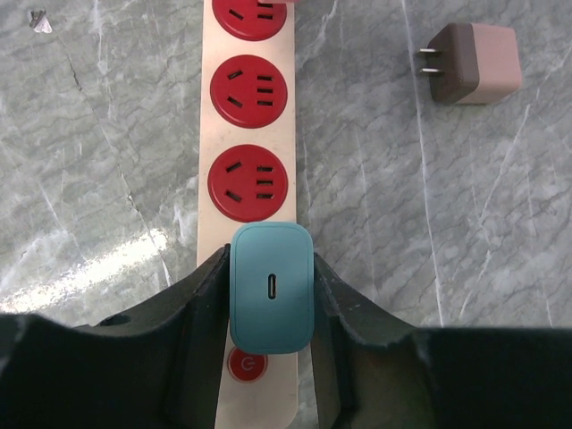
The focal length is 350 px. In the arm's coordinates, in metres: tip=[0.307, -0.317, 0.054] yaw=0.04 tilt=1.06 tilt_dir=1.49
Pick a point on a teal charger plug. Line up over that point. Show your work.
Teal charger plug: pixel (271, 289)
Going straight down, the gripper lands at: (270, 258)
Error right in the picture ≈ -0.004 m
Error up in the picture ≈ -0.011 m
Picture right, in the arm's axes = (cos(yaw), sin(yaw)) = (cos(0.04), sin(0.04)) = (0.999, 0.040)
Picture up, in the arm's axes = (-sin(yaw), cos(yaw)) = (-0.040, 0.999)
Move = error right × picture right + error up × picture up = -0.004 × (0.999, 0.040) + (-0.011) × (-0.040, 0.999) = (-0.004, -0.011) m
New position = tip + move = (0.307, -0.317) + (-0.004, -0.011) = (0.303, -0.328) m
Length of the move = √((-0.004)² + (-0.011)²) = 0.012 m
Lined up before the move (within 0.02 m)? 0.012 < 0.02, so yes
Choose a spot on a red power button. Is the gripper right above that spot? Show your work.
Red power button: pixel (247, 363)
Going straight down, the gripper lands at: (270, 258)
Error right in the picture ≈ -0.008 m
Error up in the picture ≈ -0.045 m
Picture right, in the arm's axes = (cos(yaw), sin(yaw)) = (cos(0.04), sin(0.04)) = (0.999, 0.040)
Picture up, in the arm's axes = (-sin(yaw), cos(yaw)) = (-0.040, 0.999)
Move = error right × picture right + error up × picture up = -0.008 × (0.999, 0.040) + (-0.045) × (-0.040, 0.999) = (-0.006, -0.045) m
New position = tip + move = (0.307, -0.317) + (-0.006, -0.045) = (0.301, -0.362) m
Length of the move = √((-0.006)² + (-0.045)²) = 0.045 m
Lined up (within 0.02 m)? 0.045 ≥ 0.02, so no
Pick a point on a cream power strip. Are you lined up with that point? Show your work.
Cream power strip: pixel (207, 135)
Going straight down, the gripper lands at: (270, 258)
Error right in the picture ≈ -0.030 m
Error up in the picture ≈ 0.056 m
Picture right, in the arm's axes = (cos(yaw), sin(yaw)) = (cos(0.04), sin(0.04)) = (0.999, 0.040)
Picture up, in the arm's axes = (-sin(yaw), cos(yaw)) = (-0.040, 0.999)
Move = error right × picture right + error up × picture up = -0.030 × (0.999, 0.040) + 0.056 × (-0.040, 0.999) = (-0.032, 0.055) m
New position = tip + move = (0.307, -0.317) + (-0.032, 0.055) = (0.275, -0.262) m
Length of the move = √((-0.032)² + 0.055²) = 0.064 m
Lined up (within 0.02 m)? 0.064 ≥ 0.02, so no
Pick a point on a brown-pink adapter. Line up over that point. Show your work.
Brown-pink adapter: pixel (472, 63)
Going straight down, the gripper lands at: (270, 258)
Error right in the picture ≈ 0.114 m
Error up in the picture ≈ 0.114 m
Picture right, in the arm's axes = (cos(yaw), sin(yaw)) = (cos(0.04), sin(0.04)) = (0.999, 0.040)
Picture up, in the arm's axes = (-sin(yaw), cos(yaw)) = (-0.040, 0.999)
Move = error right × picture right + error up × picture up = 0.114 × (0.999, 0.040) + 0.114 × (-0.040, 0.999) = (0.109, 0.118) m
New position = tip + move = (0.307, -0.317) + (0.109, 0.118) = (0.416, -0.199) m
Length of the move = √(0.109² + 0.118²) = 0.161 m
Lined up before the move (within 0.02 m)? 0.161 ≥ 0.02, so no
